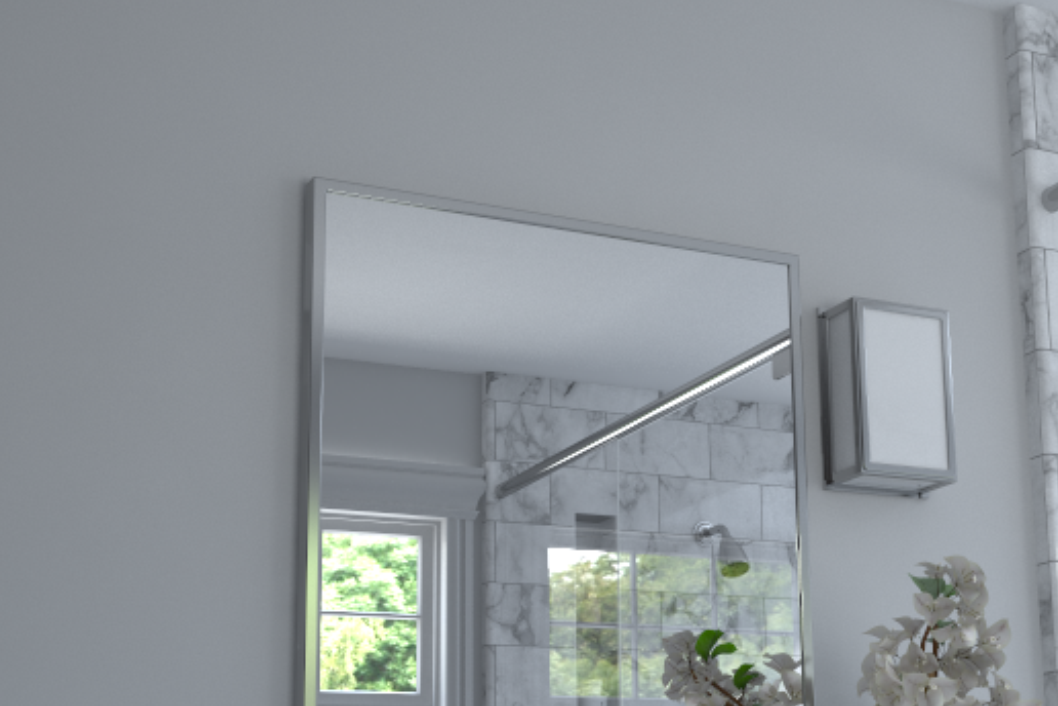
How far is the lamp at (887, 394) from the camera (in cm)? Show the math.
Endpoints: (883, 301), (890, 493)
Real size ≈ 27.2 cm
Size in the image = √((890 - 883)² + (493 - 301)²) = 192 px
Focal length ≈ 1820 px
Depth = focal length × real size / size in the image = 1820 × 27.2 / 192 = 257.8 cm
